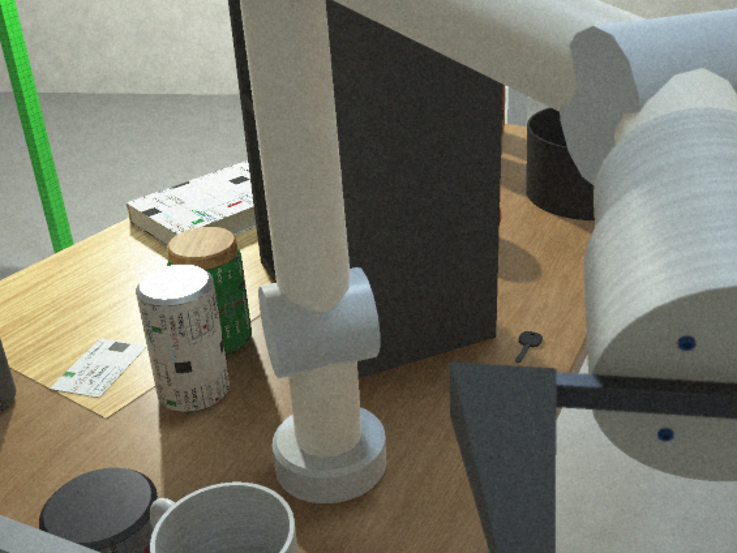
**Question:** Along the viewing direction, how far away is the book near [197, 205]? [centimeters] Roughly is fine. Number only.
**Answer:** 114

**Question:** Along the viewing direction, how far away is the key near [527, 343]? [centimeters] Roughly is fine. Number only.
**Answer:** 89

**Question:** what depth is the can near [103, 513] at
[centimeters] Roughly is fine. Number only.
**Answer:** 68

**Question:** Pixel [587, 287] — depth? [centimeters] Roughly is fine. Number only.
**Answer:** 29

